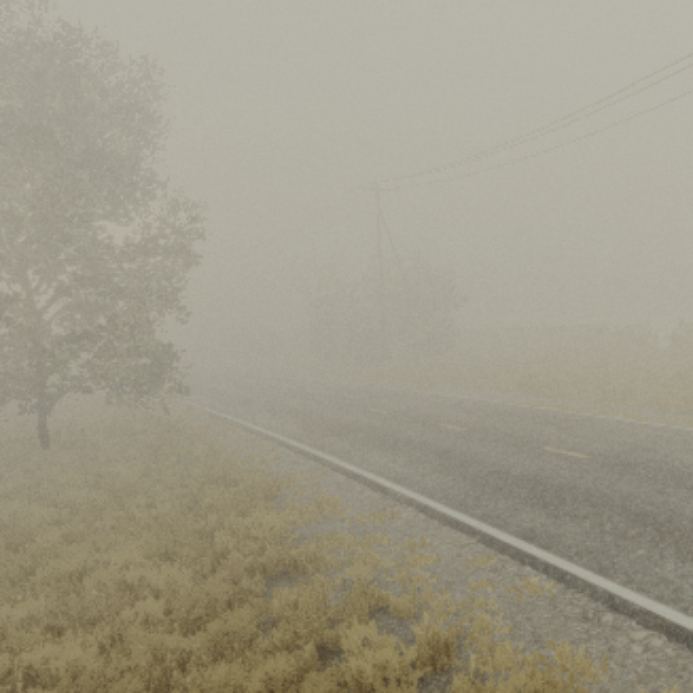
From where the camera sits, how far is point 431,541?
435 inches

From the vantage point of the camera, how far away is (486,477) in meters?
13.4

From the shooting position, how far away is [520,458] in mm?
14384

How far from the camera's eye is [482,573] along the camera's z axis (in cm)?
944

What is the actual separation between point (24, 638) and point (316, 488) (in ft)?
23.9

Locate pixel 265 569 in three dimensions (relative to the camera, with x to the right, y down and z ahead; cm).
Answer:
(-112, 343, 1079)

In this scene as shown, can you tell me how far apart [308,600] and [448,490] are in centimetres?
549

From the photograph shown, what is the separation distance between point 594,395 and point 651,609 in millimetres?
14987

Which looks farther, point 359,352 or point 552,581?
point 359,352

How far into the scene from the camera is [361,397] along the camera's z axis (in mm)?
28182

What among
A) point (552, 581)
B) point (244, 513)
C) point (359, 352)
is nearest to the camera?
point (552, 581)

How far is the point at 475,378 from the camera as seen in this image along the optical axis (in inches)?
1174

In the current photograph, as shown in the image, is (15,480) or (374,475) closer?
(374,475)

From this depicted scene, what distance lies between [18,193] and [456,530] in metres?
16.9

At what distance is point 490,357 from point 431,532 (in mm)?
28938

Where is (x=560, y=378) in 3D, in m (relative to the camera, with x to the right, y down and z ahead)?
(8.39, 1.29, 25.20)

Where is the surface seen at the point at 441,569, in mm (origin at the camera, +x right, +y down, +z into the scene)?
(1458, 3281, 9846)

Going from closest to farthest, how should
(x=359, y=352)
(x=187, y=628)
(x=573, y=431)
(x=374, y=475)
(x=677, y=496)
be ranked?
(x=187, y=628), (x=677, y=496), (x=374, y=475), (x=573, y=431), (x=359, y=352)

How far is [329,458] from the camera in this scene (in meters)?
17.8

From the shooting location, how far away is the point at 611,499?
10.8 meters

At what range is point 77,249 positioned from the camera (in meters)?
22.6

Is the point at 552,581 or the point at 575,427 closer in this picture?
the point at 552,581
